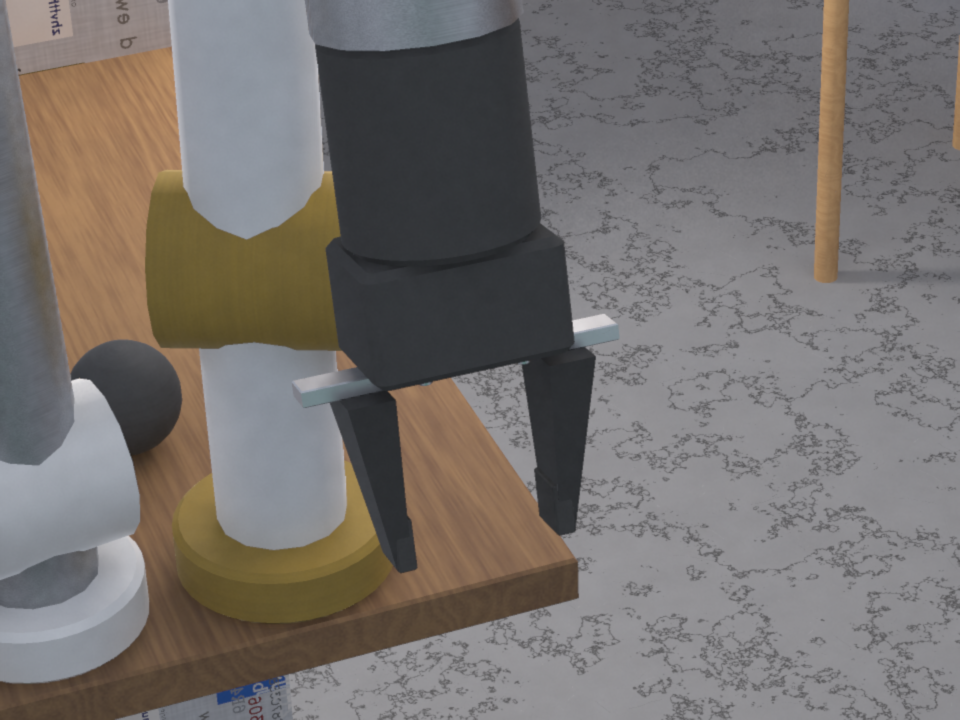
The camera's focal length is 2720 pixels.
### What is the distance between the camera and the ball at pixel (135, 389)?
1.61 m.

### What is the distance between the camera and pixel (566, 636)?
2.66 m.

### What is the distance between the camera and pixel (84, 514)?
1.44 m.

### What is the distance between the camera and pixel (931, 604)?
2.68 m.

### What is the distance between the camera and pixel (370, 466)?
0.90 m.

### What is the distance between the camera and pixel (338, 472)?
1.51 m.

